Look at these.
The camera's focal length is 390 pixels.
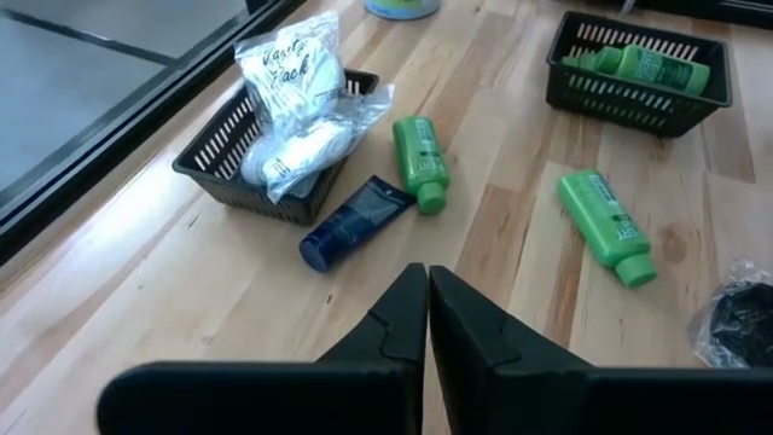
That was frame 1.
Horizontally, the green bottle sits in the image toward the right.
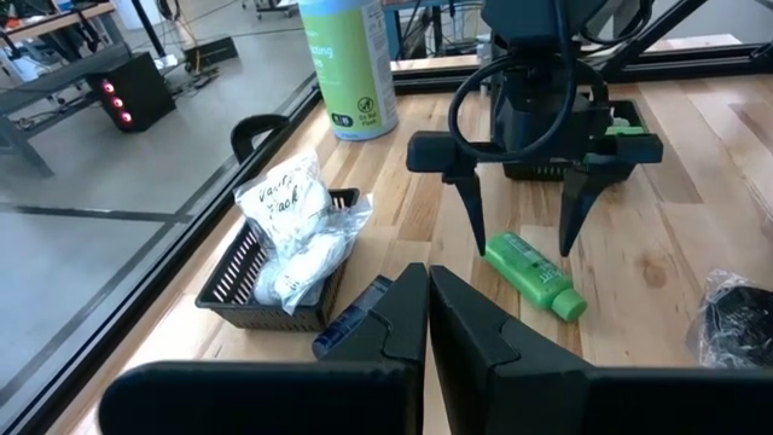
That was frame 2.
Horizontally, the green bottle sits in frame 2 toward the right.
